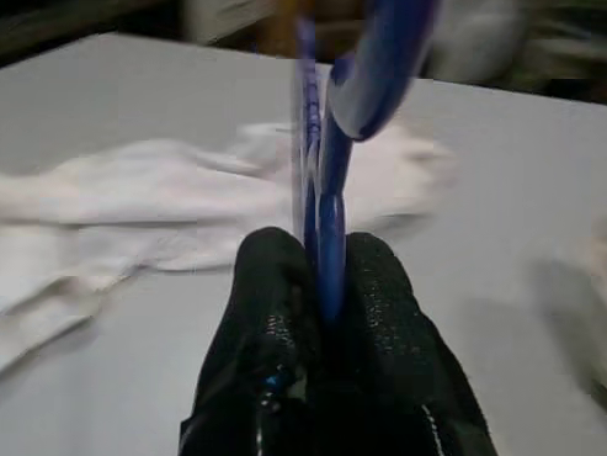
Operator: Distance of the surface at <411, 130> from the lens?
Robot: 50.5 cm
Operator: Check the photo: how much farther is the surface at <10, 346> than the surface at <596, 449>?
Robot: 4.1 cm
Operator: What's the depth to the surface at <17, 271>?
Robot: 30.0 cm
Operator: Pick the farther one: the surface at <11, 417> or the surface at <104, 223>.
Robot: the surface at <104, 223>
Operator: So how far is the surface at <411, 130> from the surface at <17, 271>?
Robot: 37.2 cm
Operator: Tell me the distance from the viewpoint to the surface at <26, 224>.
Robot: 33.8 cm
